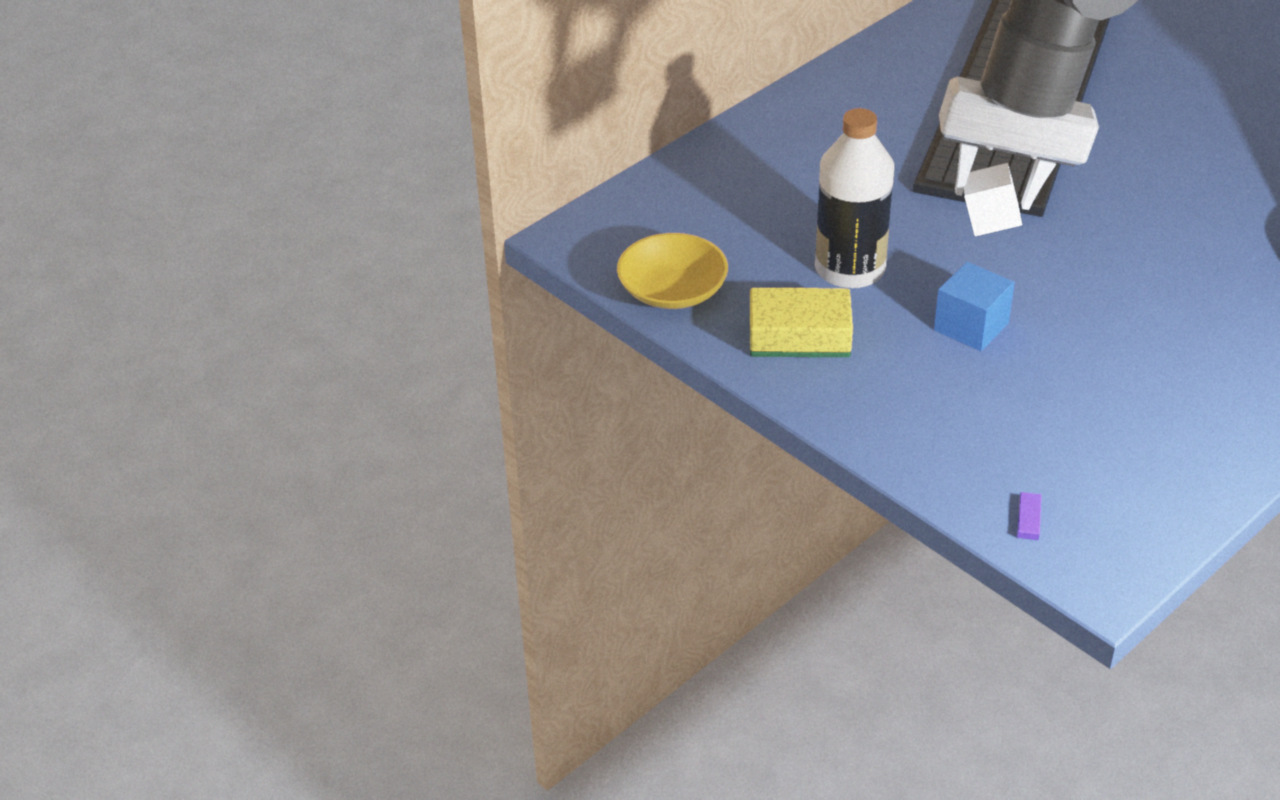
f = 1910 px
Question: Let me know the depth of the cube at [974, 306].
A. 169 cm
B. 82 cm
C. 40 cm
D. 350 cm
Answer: A

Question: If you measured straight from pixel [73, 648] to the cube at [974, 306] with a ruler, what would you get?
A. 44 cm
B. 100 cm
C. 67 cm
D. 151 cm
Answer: D

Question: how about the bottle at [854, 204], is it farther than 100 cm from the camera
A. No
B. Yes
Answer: B

